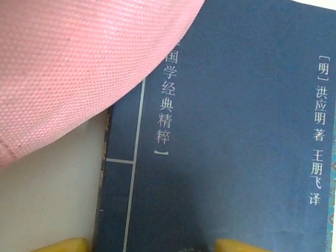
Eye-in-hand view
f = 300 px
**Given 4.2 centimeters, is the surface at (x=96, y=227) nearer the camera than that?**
nope

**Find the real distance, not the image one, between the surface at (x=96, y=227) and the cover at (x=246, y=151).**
5.6 centimeters

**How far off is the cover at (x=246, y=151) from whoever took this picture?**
10.3 centimeters

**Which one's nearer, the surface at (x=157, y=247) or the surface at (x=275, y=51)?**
the surface at (x=157, y=247)

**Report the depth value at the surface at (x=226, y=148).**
10.0 centimeters

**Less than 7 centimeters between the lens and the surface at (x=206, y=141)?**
nope

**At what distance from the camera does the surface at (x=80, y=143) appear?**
9.3 centimeters

